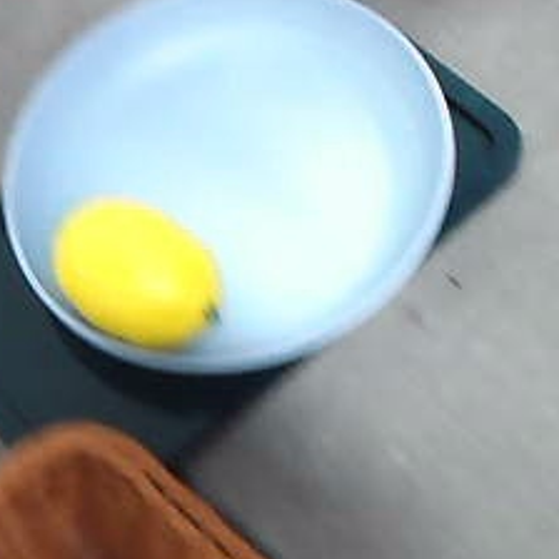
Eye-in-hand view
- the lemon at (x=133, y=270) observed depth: 18.1 inches.
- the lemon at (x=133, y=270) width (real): 3.0 inches.
